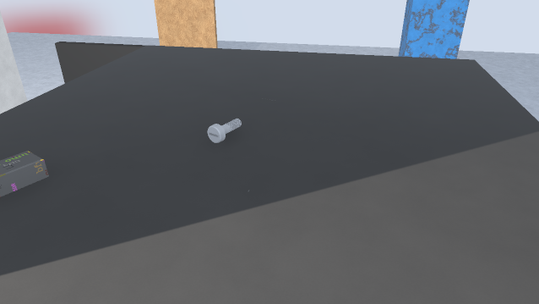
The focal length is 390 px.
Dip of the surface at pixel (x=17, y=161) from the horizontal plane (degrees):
0 degrees
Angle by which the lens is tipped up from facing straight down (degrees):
62 degrees
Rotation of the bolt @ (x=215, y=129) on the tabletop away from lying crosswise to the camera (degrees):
55 degrees
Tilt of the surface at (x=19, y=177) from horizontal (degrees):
90 degrees
